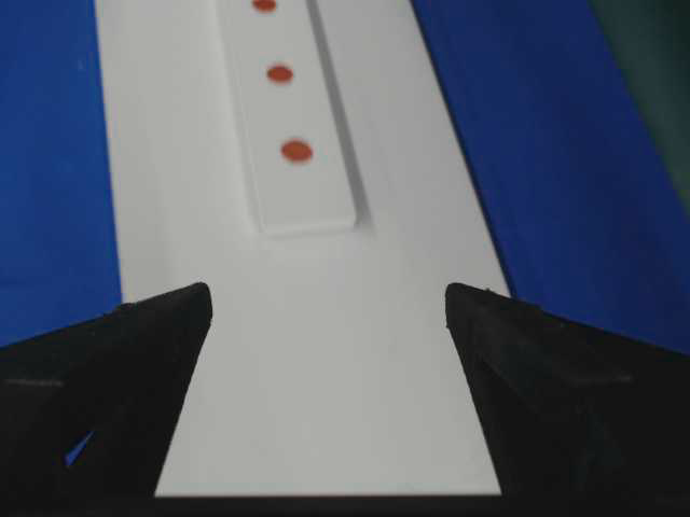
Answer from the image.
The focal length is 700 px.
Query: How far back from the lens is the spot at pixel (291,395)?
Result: ~37.2 cm
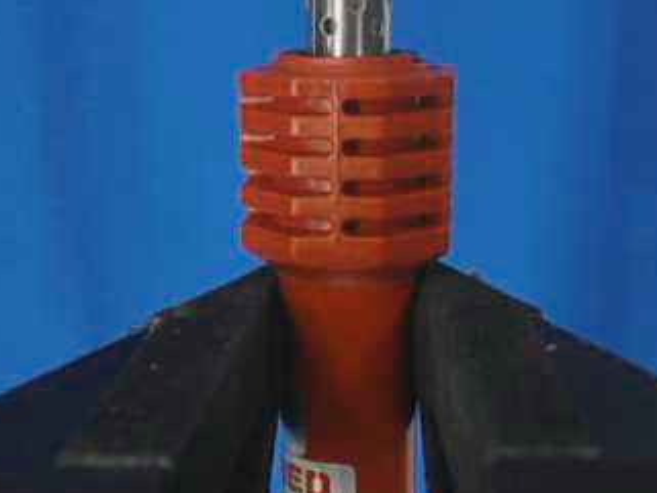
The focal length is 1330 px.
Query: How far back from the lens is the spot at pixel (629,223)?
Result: ~25.2 cm
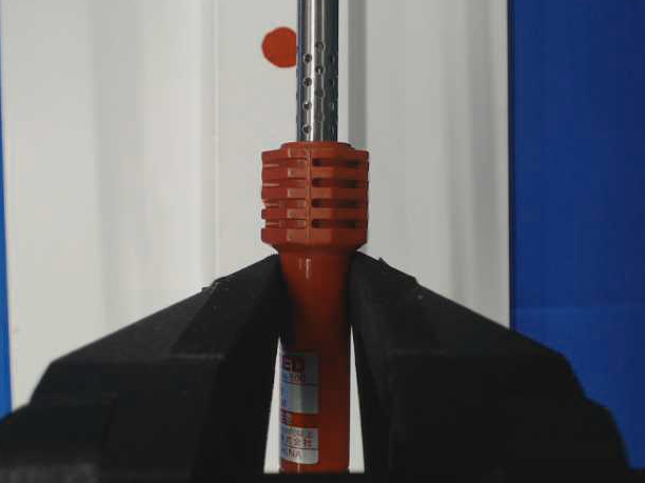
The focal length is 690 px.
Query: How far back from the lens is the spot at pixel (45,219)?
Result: ~28.0 cm
